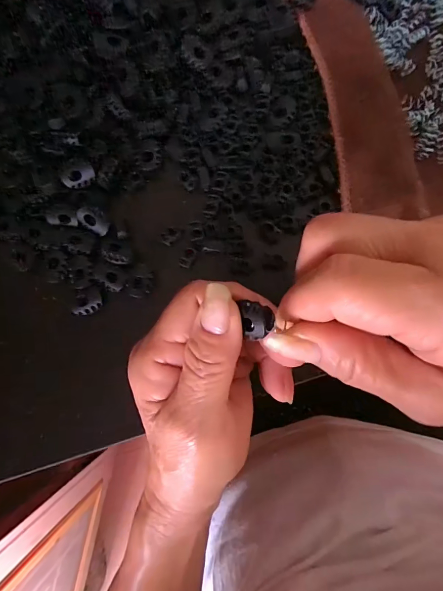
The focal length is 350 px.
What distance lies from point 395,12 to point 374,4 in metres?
0.015

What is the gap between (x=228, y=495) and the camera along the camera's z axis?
1.065 ft

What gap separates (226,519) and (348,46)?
0.381 meters

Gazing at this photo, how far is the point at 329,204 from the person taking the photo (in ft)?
0.719

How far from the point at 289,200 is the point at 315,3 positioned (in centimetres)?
12.8

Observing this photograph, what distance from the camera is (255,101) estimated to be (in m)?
0.232

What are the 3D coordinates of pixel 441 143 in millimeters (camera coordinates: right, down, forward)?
(138, -95, 221)

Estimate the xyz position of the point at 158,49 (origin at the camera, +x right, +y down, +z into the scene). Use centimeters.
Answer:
(-4.0, -15.5, 22.3)

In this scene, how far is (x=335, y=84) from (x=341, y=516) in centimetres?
29.5

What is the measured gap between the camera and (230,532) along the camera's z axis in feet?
1.003

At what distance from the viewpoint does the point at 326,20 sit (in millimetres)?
225

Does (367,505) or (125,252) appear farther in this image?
(367,505)

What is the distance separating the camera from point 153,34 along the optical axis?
0.220m

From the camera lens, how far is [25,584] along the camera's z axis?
53.3 centimetres

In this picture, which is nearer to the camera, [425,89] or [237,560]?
[425,89]

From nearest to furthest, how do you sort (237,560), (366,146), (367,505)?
(366,146), (367,505), (237,560)

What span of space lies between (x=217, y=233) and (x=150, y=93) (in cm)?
10.1

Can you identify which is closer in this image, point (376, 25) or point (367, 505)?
point (376, 25)

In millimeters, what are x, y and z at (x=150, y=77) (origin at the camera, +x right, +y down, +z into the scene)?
(-45, -140, 227)

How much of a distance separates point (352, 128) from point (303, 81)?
0.151 feet

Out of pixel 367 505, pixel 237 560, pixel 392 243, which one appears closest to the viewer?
pixel 392 243

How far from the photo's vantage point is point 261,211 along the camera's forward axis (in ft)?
0.740

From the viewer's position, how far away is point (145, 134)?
0.231 metres
